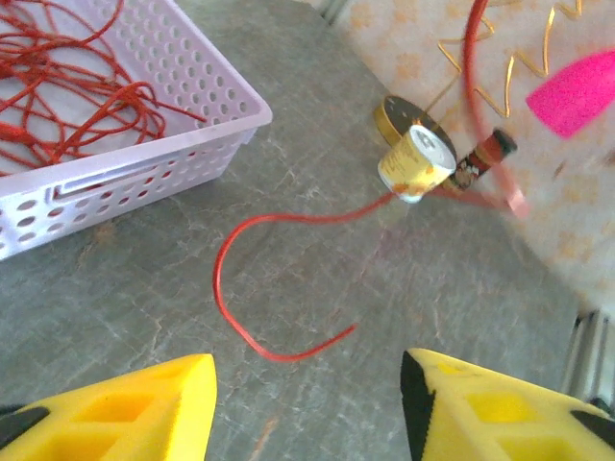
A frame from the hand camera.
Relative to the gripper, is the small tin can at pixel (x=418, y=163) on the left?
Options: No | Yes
No

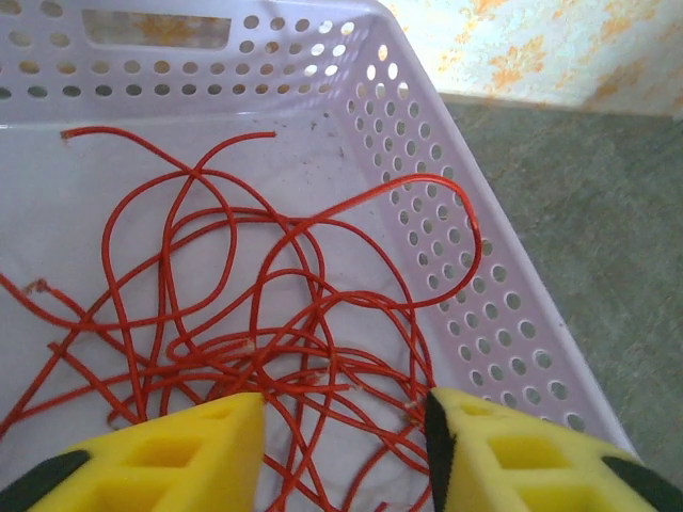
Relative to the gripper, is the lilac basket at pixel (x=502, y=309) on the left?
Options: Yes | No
No

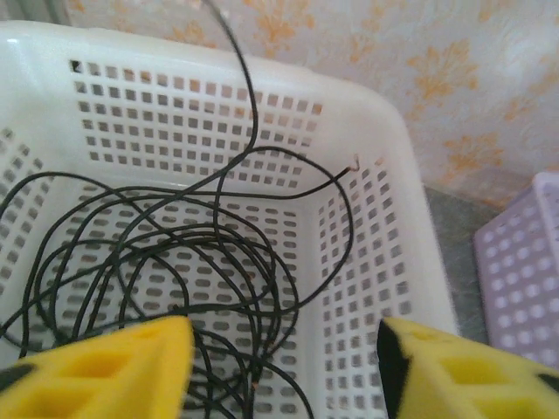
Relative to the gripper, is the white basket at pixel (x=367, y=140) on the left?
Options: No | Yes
No

